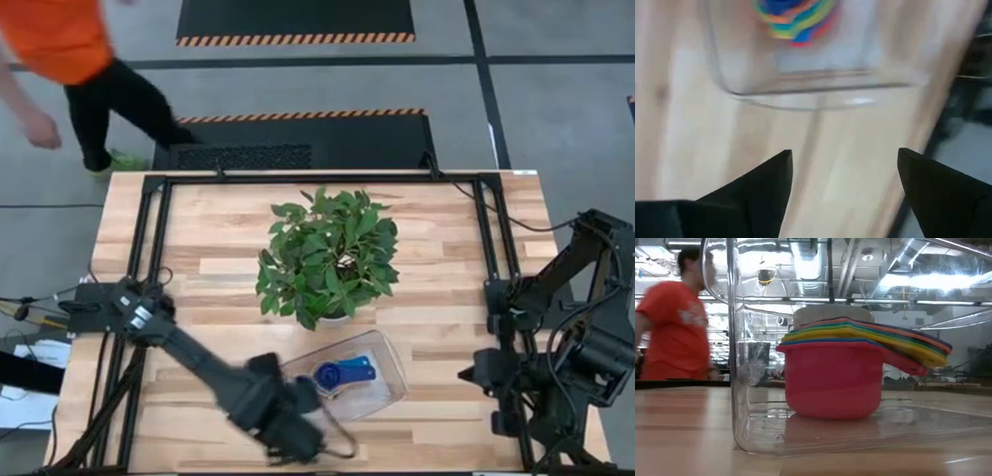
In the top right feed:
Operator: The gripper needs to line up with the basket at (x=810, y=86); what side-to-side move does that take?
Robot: left: 28 millimeters
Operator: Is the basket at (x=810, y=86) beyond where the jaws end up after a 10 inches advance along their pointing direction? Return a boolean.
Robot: false
